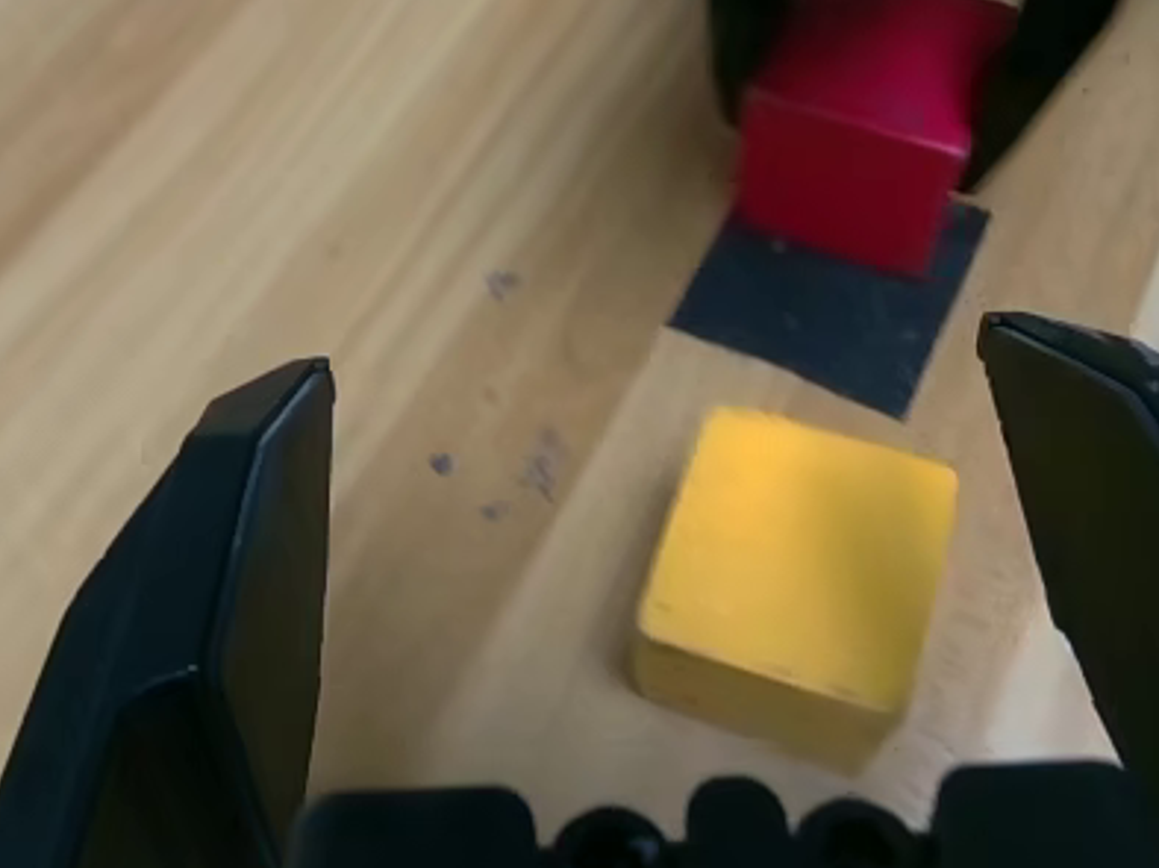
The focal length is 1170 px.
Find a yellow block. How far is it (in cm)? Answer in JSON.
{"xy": [789, 595], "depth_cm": 16.2}
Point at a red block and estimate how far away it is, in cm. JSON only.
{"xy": [854, 116], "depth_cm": 20.5}
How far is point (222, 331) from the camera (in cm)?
24.1
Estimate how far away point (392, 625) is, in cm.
20.5
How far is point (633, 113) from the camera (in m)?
0.262
